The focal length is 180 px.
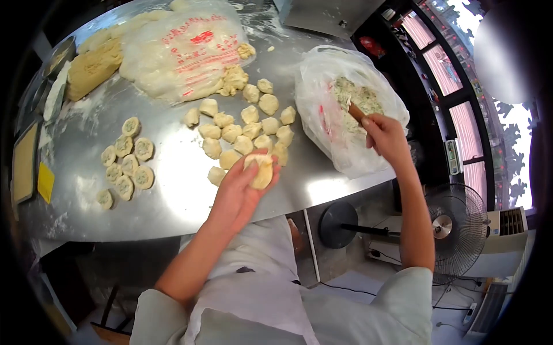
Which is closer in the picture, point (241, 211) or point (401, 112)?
point (241, 211)

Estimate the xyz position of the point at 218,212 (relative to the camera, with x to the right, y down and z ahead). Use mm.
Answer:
(-89, 72, 272)

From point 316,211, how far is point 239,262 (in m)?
1.193

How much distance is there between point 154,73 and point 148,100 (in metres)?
0.080

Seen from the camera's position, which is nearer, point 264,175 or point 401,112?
point 264,175

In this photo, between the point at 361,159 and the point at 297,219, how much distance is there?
3.513ft

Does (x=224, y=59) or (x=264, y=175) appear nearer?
(x=264, y=175)

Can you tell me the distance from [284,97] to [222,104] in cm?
20.2

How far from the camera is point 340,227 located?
142.8cm

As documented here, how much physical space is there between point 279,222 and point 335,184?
0.209 meters

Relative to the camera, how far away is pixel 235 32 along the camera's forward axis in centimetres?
42.5

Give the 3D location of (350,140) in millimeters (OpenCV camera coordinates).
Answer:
(184, -65, 389)

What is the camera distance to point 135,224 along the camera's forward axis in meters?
0.338

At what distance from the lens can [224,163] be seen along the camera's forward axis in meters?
0.425

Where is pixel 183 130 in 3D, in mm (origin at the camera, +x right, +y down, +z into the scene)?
(-234, -97, 410)

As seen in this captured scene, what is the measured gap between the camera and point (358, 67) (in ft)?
1.364

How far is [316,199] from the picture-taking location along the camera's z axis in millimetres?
491

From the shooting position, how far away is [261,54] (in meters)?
0.517

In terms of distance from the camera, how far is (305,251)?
52.57 inches

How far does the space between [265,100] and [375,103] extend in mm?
354

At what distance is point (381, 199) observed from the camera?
1590 mm
